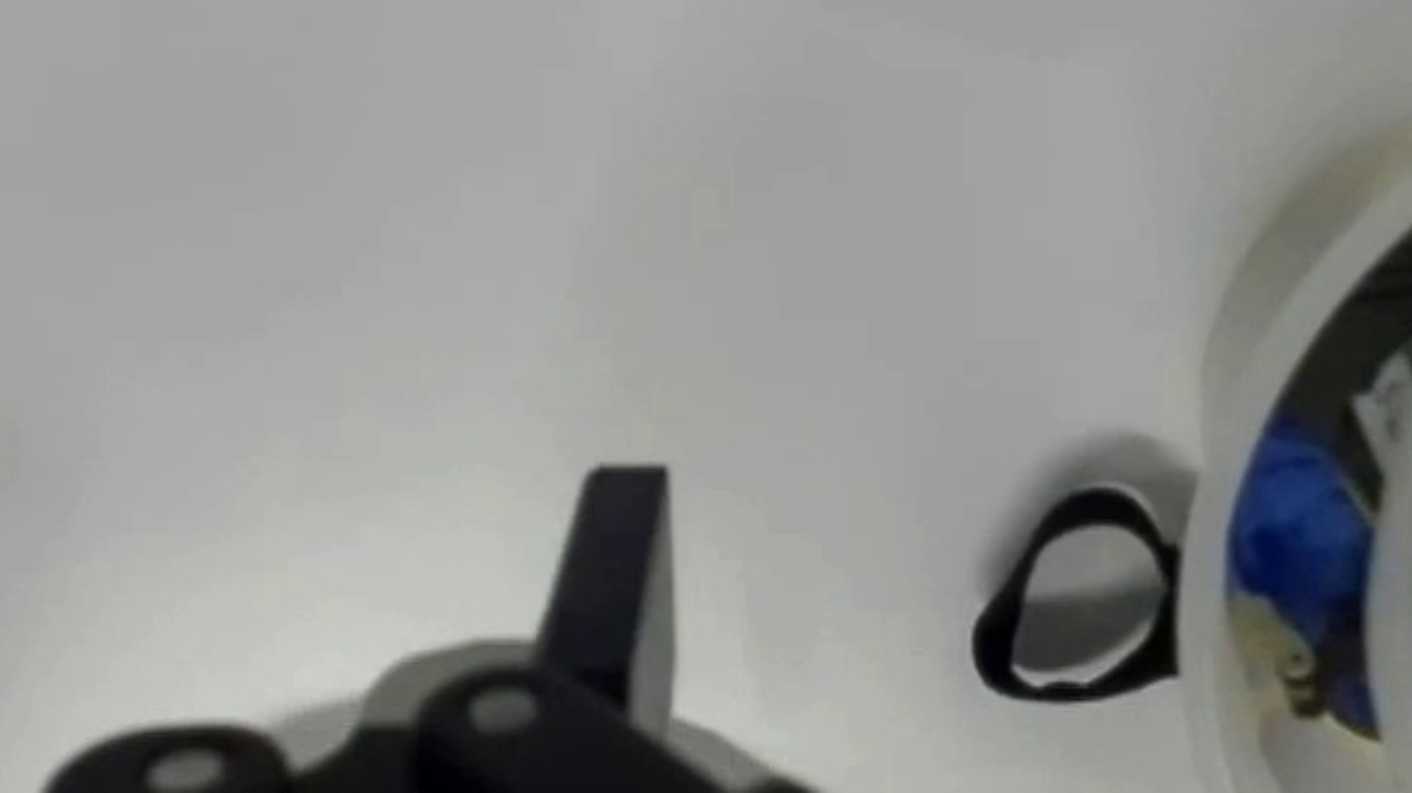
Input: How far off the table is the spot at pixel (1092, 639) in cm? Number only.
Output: 0.0
